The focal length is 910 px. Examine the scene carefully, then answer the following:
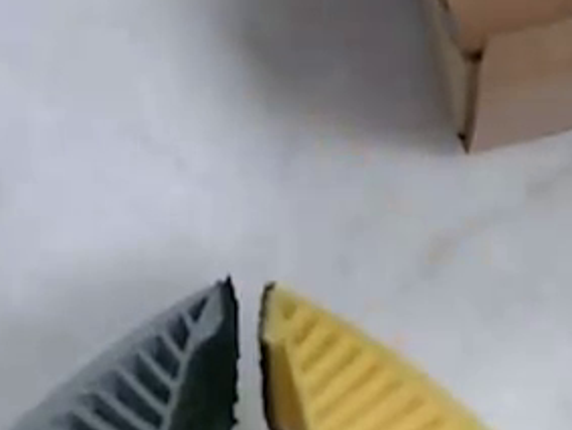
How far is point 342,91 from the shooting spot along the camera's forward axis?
17.3 centimetres

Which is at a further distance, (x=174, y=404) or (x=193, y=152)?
(x=193, y=152)

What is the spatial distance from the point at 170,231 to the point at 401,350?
4.8 cm

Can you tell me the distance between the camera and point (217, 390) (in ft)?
0.404

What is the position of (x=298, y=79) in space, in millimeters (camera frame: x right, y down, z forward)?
(2, -26, 174)

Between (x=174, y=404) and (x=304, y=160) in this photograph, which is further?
(x=304, y=160)

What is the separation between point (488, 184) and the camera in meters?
0.165

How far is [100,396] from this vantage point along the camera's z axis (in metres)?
0.109

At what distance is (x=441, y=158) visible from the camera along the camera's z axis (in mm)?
167

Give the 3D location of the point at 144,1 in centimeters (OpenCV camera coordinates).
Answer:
(-2.9, -4.3, 18.3)

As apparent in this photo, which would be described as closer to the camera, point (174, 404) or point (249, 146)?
point (174, 404)

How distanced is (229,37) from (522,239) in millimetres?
68

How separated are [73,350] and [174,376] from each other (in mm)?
61

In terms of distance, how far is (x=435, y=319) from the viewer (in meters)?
0.162

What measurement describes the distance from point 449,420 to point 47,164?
0.104 meters

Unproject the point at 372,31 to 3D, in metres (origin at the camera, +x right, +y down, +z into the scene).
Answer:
(0.017, -0.035, 0.174)

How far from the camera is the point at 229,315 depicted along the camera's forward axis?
130 mm

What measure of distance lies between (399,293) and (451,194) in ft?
0.067

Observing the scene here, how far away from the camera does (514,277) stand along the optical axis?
161mm

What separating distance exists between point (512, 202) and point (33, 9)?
0.104m

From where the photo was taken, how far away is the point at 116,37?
182 millimetres
